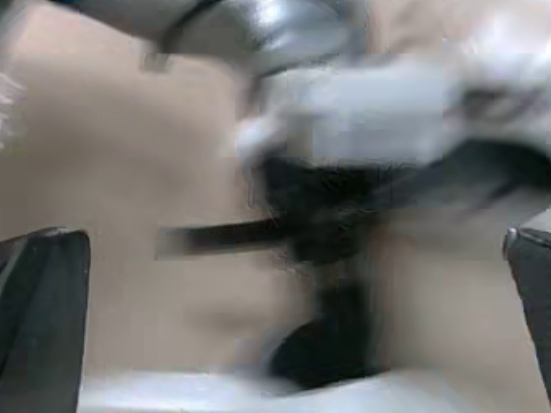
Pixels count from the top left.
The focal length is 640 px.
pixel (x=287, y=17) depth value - 262 mm
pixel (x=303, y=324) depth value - 255 mm
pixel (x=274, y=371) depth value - 252 mm
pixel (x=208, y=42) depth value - 282 mm
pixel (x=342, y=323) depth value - 250 mm
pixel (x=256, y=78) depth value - 270 mm
